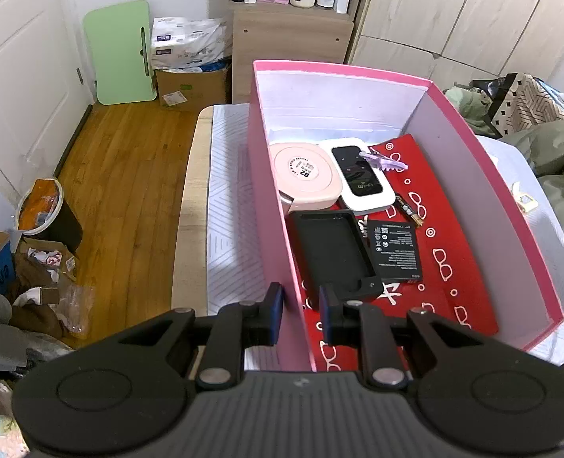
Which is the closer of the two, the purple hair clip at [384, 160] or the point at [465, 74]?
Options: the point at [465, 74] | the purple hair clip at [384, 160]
the purple hair clip at [384, 160]
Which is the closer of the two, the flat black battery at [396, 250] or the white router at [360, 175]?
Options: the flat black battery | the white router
the flat black battery
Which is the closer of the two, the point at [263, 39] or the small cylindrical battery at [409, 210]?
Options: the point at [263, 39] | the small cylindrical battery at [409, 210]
the small cylindrical battery at [409, 210]
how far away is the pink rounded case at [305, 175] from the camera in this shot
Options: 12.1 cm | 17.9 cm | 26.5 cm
26.5 cm
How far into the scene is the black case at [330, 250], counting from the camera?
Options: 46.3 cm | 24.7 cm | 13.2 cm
24.7 cm
